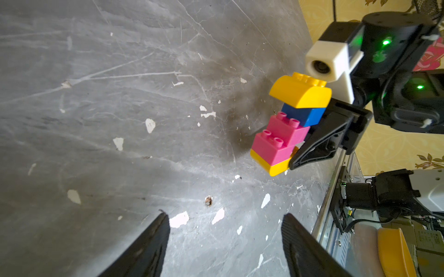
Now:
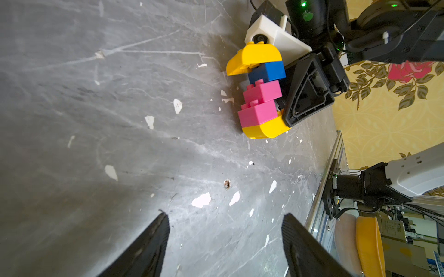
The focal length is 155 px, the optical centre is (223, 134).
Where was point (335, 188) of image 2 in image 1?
[344, 197]
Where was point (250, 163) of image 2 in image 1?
[237, 177]
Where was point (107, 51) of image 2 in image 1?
[74, 80]
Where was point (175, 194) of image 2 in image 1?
[146, 215]
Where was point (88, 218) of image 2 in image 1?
[46, 245]
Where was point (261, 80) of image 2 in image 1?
moved
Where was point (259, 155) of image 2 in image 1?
[247, 168]
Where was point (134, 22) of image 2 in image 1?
[103, 51]
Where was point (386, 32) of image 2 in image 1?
moved
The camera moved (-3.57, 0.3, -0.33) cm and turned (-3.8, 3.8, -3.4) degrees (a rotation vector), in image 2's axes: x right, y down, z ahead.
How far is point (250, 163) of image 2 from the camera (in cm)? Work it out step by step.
In image 1: (237, 177)
Lens distortion: small
Corrected for the turn = (237, 177) rotated by (3.8, -3.8, 3.4) degrees = (224, 166)
Parallax in x = 224 − 250 = -26 px
Pixels from centre = 224 − 223 = 1 px
Depth = (focal length × move right − pixels from centre × move ahead) ÷ parallax = (155 × (-3.57) − 1 × (-0.33)) ÷ (-26) = (-553.35 − (-0.33)) ÷ (-26) = -553.02 ÷ (-26) = 21.3 cm
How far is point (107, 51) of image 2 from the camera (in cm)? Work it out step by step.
In image 1: (74, 80)
Lens distortion: small, but non-square pixels can throw off triangulation
Depth by eye ≈ 11.1 cm
